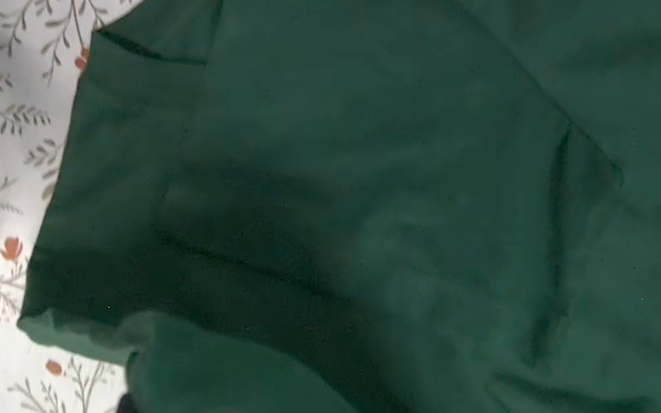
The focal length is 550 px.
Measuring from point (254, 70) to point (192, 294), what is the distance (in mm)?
114

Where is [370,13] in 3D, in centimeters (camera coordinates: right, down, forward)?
(2.1, -9.9, 31.5)

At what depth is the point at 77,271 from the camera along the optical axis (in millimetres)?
264

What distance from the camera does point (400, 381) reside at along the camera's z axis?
295 millimetres

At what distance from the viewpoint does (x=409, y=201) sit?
12.08 inches

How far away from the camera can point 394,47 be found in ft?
1.043

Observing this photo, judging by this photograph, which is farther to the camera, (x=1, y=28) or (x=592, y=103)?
(x=592, y=103)

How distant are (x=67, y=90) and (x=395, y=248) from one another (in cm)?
18.9

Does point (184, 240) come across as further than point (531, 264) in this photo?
No

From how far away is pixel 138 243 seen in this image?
0.274m

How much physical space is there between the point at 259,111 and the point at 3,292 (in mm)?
162

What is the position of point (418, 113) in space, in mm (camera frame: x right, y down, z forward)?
(42, -47, 314)

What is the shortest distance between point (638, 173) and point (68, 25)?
30.0 centimetres

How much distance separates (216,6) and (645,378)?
25.7cm

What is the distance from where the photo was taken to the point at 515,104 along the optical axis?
323 mm

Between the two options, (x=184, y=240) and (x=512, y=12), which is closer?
(x=184, y=240)

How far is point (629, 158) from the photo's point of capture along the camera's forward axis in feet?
1.079

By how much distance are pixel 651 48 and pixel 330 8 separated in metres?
0.157

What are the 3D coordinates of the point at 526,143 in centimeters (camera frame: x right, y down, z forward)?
(9.1, -3.2, 32.1)

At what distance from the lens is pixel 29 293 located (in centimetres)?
25.8

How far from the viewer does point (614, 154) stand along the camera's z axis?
0.327 metres
